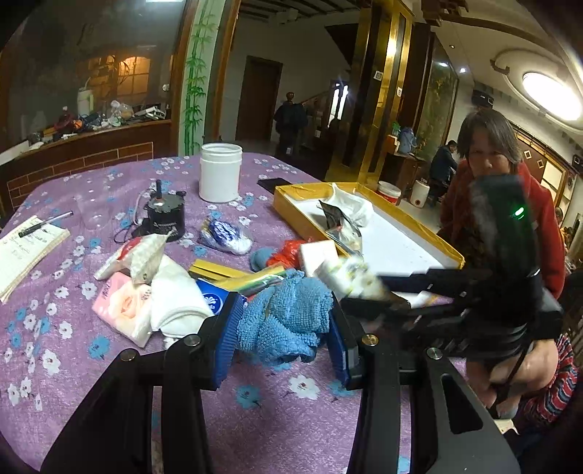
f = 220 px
The distance from the camera to the purple table at x=109, y=182 comes out to 0.441 meters.
From the camera's viewpoint, the closer of the spot at pixel x=365, y=373 and the spot at pixel x=156, y=286 is the spot at pixel x=365, y=373.
The spot at pixel x=431, y=85 has a depth from the camera of 2.260 meters.
The distance separating the purple table at x=109, y=182 and the spot at pixel x=156, y=286 is roughly 0.456 meters.
distance from the spot at pixel x=365, y=373 to the spot at pixel x=328, y=106 is roughly 4.190 meters
The distance from the camera to the spot at pixel x=206, y=244 comes out to 0.313 meters.
Compared with the spot at pixel x=370, y=239, the spot at pixel x=165, y=141 is farther from the lens by 0.660 meters.
